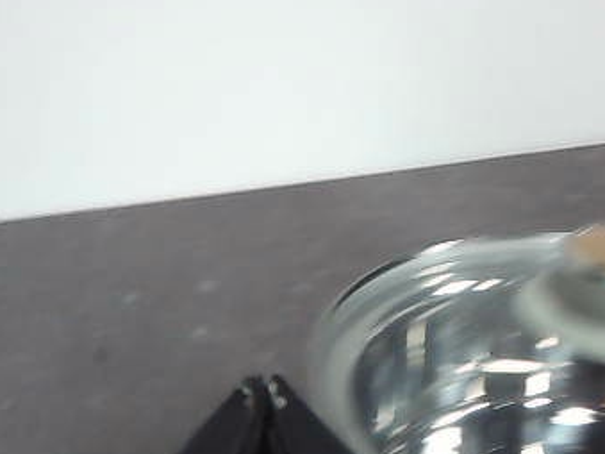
(1) How far is the point at 195,38 from where the picture was taken?
a: 24.7cm
b: 77.1cm
c: 14.0cm
d: 43.7cm
Solution: b
(2) depth of the lid near 573,345
a: 60.7cm
b: 29.8cm
Solution: b
(3) Depth estimate for the point at 593,120, please.
a: 94.2cm
b: 27.7cm
c: 51.1cm
d: 15.0cm
Solution: a
(4) Find the distance between the point at 9,84 and the camera.
a: 8.8cm
b: 17.9cm
c: 74.2cm
d: 36.5cm
Solution: c
(5) Seen from the camera, which is farther off, the point at 63,429 or the point at 507,79?
a: the point at 507,79
b: the point at 63,429
Solution: a
(6) Camera-to-point at 473,211 range?
a: 78.3cm
b: 36.0cm
c: 170.2cm
Solution: a
(7) How far does the camera sit from the point at 45,258?
a: 157.7cm
b: 72.1cm
c: 344.9cm
Solution: b
